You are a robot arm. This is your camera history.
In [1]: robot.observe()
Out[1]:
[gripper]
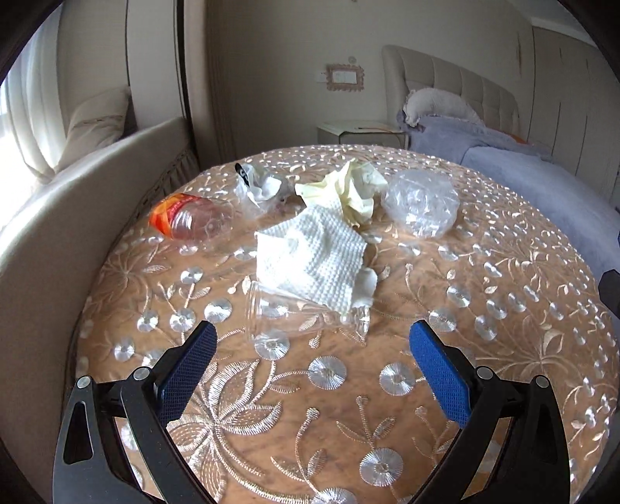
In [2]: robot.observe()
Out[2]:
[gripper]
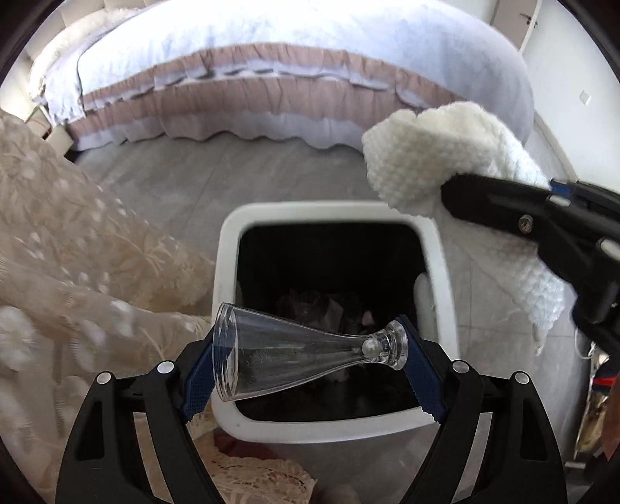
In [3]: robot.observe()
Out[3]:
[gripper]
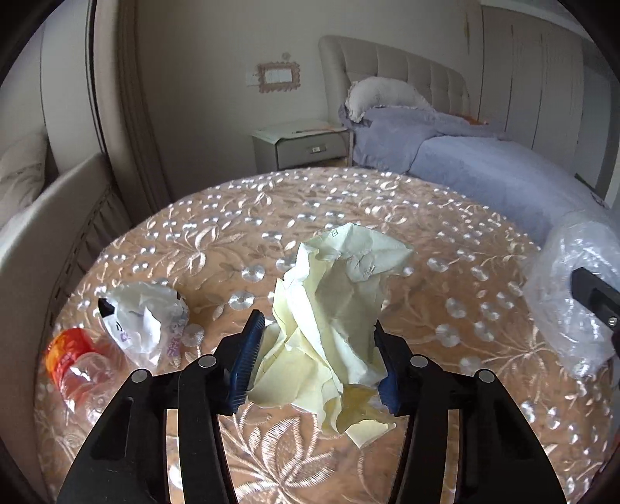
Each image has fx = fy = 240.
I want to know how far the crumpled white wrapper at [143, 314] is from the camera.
15.5 cm
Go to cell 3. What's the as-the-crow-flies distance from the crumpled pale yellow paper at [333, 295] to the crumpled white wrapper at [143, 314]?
16.5 cm
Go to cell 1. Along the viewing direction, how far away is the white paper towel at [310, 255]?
18.3 cm
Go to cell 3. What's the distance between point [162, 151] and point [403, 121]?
129.8 cm
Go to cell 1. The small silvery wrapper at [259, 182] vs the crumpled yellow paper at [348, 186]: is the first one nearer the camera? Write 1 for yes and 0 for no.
0
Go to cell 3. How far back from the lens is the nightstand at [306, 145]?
113.3 cm
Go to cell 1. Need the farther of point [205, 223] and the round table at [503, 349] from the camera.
Point [205, 223]
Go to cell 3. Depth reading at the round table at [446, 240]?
27.8 cm
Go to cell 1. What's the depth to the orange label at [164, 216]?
23.2 cm
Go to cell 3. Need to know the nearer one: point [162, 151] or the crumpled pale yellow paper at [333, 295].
The crumpled pale yellow paper at [333, 295]
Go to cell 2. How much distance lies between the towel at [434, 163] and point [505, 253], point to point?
4.2 cm
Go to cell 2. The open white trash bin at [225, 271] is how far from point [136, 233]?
14.9 cm
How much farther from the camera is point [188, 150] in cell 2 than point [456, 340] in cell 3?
47.1 cm
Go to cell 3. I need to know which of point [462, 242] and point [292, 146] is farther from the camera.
Point [292, 146]
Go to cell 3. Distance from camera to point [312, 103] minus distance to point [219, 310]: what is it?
110.6 cm
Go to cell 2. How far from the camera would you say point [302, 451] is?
36.8 cm
